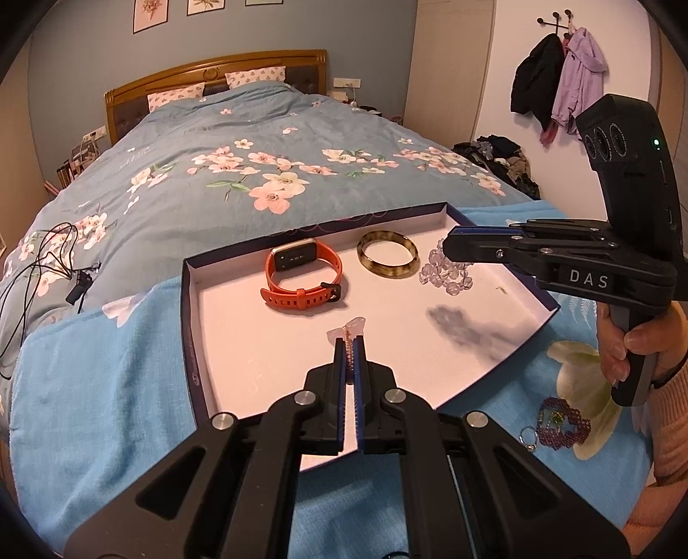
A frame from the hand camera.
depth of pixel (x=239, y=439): 0.063 m
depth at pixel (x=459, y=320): 0.212 m
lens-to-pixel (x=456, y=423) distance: 0.069 m
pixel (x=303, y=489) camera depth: 0.116 m
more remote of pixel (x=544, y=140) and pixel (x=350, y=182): pixel (x=544, y=140)
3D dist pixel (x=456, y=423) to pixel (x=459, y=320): 0.156 m
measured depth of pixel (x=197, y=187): 0.422 m
